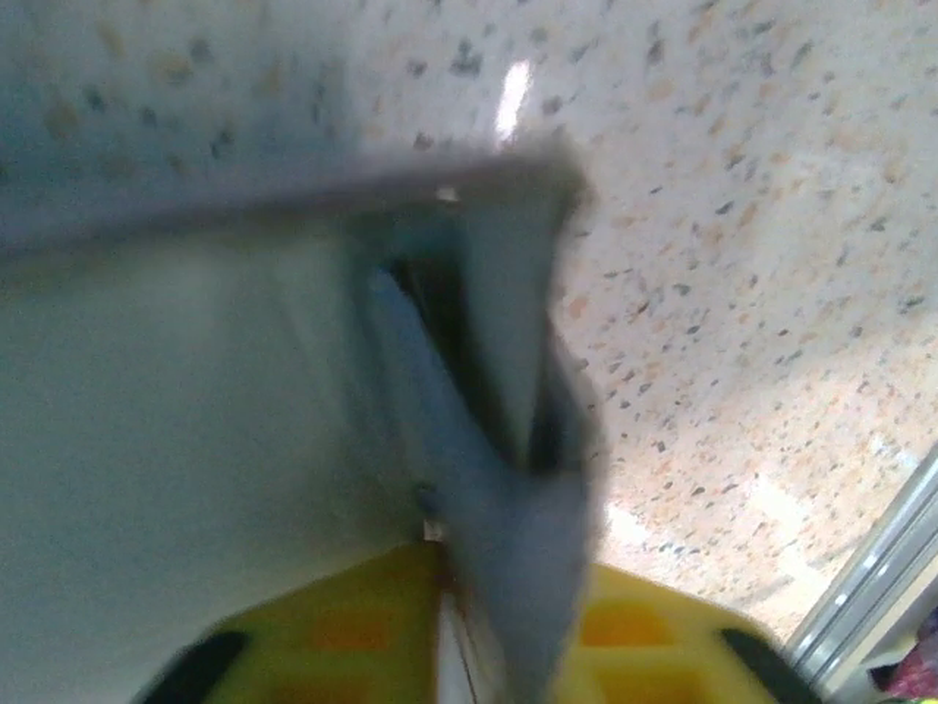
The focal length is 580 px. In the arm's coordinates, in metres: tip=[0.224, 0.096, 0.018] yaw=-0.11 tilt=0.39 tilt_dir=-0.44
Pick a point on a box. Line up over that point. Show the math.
Box: at (222, 412)
Spot straight below the gripper: (457, 523)
Gap right in the image ≈ -0.031 m
Gap up in the image ≈ 0.036 m
Image right, in the arm's axes = (cos(yaw), sin(yaw)) = (cos(-0.11), sin(-0.11)) = (0.994, -0.110)
Image up, in the arm's axes = (-sin(yaw), cos(yaw)) = (0.110, 0.994)
Move = gap right * image right + gap up * image up = -0.031 * (0.994, -0.110) + 0.036 * (0.110, 0.994) = (-0.027, 0.039) m
Target = tip + move = (0.224, 0.096) + (-0.027, 0.039) = (0.197, 0.135) m
Distance to move = sqrt((-0.027)^2 + 0.039^2) = 0.047 m
Lined up before the move (within 0.02 m)? 0.047 >= 0.02, so no
